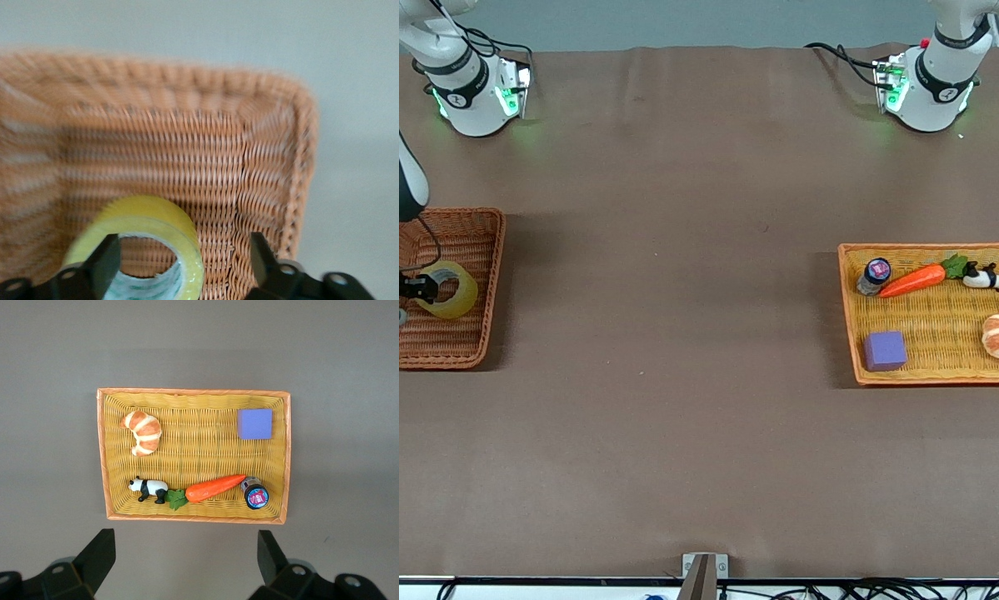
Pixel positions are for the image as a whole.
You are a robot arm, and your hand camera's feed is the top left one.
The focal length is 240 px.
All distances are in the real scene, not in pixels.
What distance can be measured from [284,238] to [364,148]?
13.8cm

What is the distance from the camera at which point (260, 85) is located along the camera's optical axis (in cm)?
17.3

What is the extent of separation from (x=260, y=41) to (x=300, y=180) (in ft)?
0.431

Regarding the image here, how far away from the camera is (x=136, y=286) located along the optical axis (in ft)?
0.781

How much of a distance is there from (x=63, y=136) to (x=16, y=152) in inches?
1.51

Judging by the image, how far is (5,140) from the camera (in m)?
0.178

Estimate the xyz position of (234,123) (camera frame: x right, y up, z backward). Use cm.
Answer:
(3.1, 2.6, -22.5)

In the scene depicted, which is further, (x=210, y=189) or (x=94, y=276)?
(x=210, y=189)

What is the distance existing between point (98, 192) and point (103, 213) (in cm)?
3.4

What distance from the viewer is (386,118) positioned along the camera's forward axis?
0.245 metres

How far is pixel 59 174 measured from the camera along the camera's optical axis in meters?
0.221

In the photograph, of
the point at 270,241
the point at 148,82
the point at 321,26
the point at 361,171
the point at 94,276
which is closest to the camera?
the point at 94,276

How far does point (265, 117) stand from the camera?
204mm

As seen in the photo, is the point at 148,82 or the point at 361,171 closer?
the point at 148,82

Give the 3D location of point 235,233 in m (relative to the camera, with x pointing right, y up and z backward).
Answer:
(0.034, -0.082, -0.241)

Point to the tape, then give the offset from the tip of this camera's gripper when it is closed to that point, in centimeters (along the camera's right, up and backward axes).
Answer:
(156, 225), offset (-2.3, 0.4, -1.9)

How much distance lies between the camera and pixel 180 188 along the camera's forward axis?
0.233 meters

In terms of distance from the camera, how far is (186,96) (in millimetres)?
202
